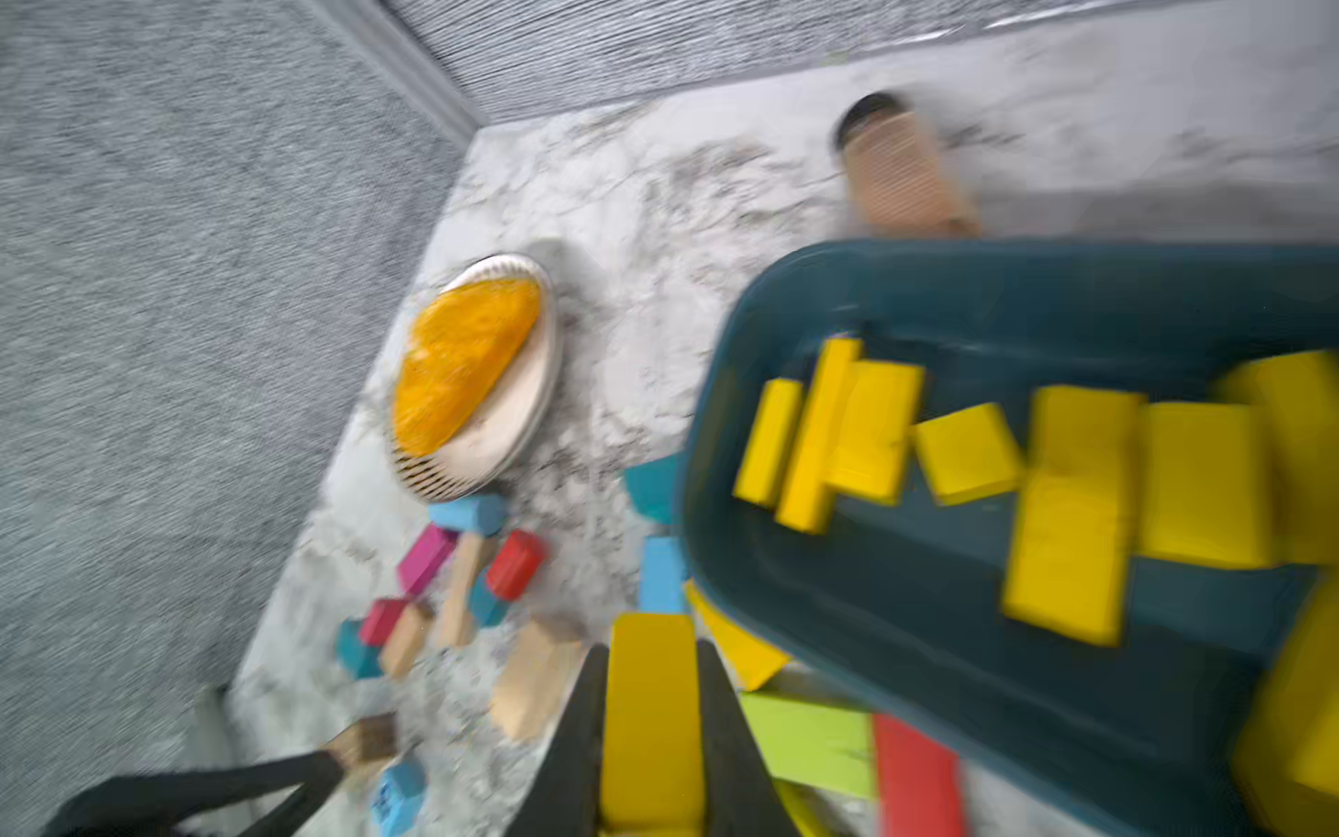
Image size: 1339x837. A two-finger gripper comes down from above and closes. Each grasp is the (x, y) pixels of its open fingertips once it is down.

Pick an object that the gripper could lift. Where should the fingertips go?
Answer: [[524, 521], [533, 614]]

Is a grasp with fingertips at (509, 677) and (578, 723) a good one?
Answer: Yes

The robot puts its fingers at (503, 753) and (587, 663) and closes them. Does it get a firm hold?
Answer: No

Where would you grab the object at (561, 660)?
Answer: [[517, 744], [594, 626]]

